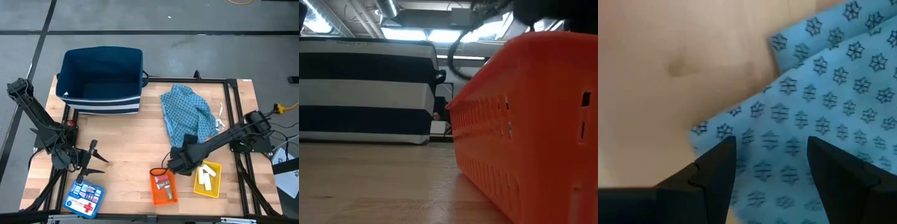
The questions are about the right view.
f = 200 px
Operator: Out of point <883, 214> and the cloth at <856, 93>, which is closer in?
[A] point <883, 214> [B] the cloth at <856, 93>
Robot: [A]
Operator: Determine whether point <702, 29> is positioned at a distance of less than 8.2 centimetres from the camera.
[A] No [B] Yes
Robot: [A]
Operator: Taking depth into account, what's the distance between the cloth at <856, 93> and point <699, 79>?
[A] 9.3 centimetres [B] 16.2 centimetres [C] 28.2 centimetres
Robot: [A]
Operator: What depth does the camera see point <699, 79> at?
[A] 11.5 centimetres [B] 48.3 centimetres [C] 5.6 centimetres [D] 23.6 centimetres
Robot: [A]
